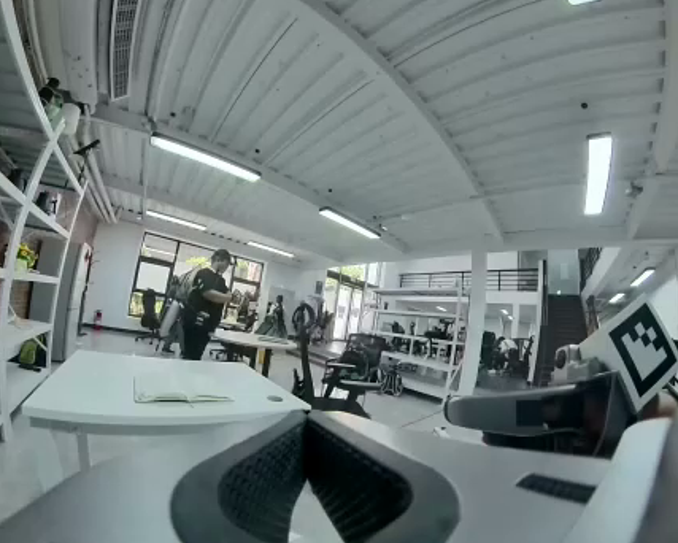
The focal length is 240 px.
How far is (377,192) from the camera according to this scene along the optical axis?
3.354m

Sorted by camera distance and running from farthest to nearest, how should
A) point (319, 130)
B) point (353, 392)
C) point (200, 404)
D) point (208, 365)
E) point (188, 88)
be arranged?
point (319, 130) > point (188, 88) > point (353, 392) > point (208, 365) > point (200, 404)

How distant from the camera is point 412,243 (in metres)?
4.974

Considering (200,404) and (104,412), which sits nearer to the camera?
(104,412)

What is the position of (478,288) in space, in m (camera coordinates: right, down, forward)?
(2.403, 0.247, 3.910)

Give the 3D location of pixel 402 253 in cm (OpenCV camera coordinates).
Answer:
(132.5, -38.8, 501.4)

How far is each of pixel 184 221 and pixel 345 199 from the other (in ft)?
10.171

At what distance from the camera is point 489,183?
106.23 inches

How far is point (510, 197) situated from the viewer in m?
2.879

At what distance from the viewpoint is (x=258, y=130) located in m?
2.303

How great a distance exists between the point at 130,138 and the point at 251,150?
160.9cm

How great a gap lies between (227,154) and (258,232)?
220.0cm

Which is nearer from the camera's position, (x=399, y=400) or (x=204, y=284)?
(x=204, y=284)

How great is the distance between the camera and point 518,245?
3667mm

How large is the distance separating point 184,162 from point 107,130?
1.118m

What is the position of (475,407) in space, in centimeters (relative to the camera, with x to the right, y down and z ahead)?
(10.6, 9.9, 15.5)

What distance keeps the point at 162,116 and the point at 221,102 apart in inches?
29.68

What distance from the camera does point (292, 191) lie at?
10.411ft

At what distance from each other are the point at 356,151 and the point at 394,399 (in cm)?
343.5

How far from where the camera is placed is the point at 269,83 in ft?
5.663

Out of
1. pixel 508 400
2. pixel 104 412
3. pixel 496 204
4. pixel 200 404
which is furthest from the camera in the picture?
pixel 496 204

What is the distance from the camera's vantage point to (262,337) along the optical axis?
108.64 inches
